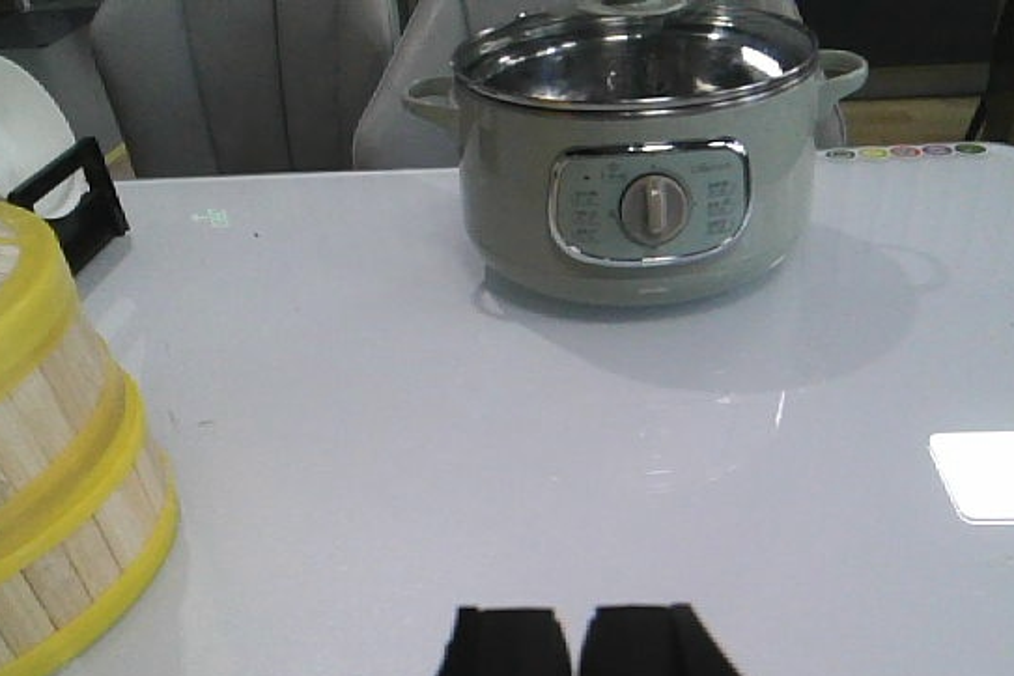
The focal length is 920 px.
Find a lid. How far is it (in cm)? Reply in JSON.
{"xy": [503, 60], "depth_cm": 63.5}
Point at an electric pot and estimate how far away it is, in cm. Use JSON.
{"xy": [639, 150], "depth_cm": 52.4}
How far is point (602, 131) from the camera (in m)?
0.524
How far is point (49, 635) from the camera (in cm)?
38.6
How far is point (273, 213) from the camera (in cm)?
78.5
